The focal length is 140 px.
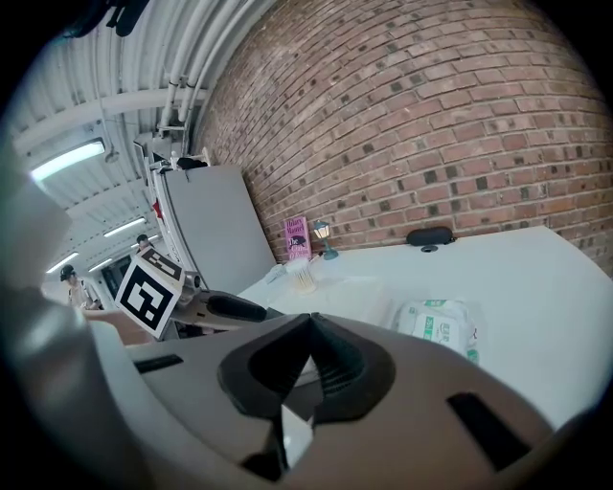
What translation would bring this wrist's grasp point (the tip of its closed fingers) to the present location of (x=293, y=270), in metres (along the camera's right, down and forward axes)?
(-0.027, 0.006, 0.207)

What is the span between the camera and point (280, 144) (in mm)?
711

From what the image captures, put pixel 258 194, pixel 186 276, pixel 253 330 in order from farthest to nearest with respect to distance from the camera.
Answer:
pixel 258 194 > pixel 186 276 > pixel 253 330

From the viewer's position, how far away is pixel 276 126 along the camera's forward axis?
0.672 m

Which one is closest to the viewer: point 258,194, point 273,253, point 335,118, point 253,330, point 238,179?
point 253,330

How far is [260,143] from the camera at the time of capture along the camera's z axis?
0.789 meters

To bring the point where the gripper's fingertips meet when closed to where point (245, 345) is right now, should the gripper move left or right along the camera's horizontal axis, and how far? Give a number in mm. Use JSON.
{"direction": "left", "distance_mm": 24}

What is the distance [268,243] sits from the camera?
44.80 inches

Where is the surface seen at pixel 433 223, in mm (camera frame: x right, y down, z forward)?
(461, -75, 437)

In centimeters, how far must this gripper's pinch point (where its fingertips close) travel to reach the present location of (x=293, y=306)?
20.3

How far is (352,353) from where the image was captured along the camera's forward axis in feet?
0.198

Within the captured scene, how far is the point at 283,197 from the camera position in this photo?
851 mm

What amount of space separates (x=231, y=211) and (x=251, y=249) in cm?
27.5

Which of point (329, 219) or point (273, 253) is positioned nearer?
point (329, 219)

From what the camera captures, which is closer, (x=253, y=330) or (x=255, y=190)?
(x=253, y=330)

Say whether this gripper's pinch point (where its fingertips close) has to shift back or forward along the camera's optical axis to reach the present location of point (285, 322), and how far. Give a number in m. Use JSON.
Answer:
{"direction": "back", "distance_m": 0.018}

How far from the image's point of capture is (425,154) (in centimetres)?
36.9

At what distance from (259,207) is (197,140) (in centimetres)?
159.3

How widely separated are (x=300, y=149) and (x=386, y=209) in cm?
50.1

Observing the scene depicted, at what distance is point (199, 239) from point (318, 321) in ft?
2.802

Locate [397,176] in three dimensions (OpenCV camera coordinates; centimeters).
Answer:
(32.6, -24.9, 46.0)

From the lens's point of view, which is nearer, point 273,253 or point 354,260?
point 354,260

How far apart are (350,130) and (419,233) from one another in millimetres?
478

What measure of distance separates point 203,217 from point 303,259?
28.47 inches

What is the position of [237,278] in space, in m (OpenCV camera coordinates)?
(-0.441, 0.217, 0.821)

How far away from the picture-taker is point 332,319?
0.094 metres

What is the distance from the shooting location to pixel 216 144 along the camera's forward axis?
1116 mm
